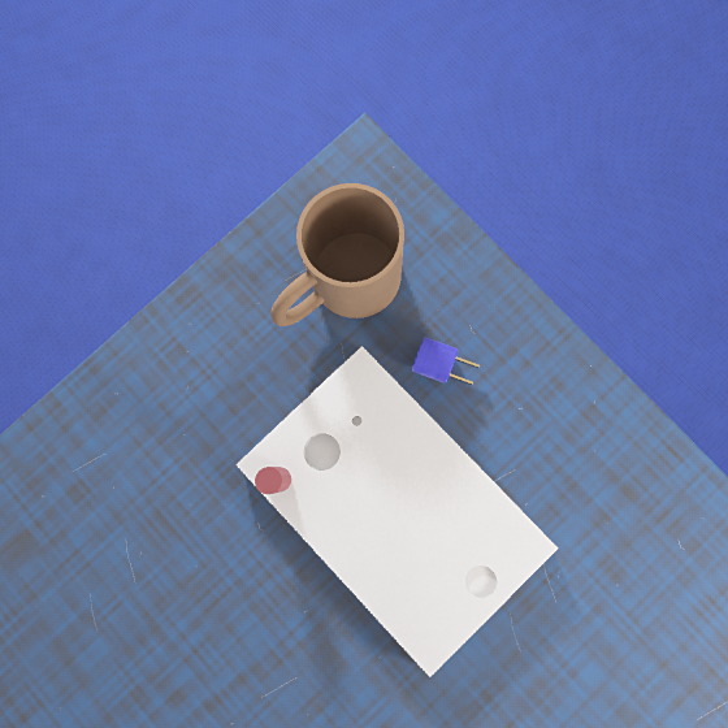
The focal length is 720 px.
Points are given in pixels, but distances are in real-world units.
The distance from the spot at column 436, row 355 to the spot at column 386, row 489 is 3.8 in.
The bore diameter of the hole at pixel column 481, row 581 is 0.8 in.
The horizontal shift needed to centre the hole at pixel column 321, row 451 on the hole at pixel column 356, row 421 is 1.2 in.
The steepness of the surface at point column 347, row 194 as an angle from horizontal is 89°.
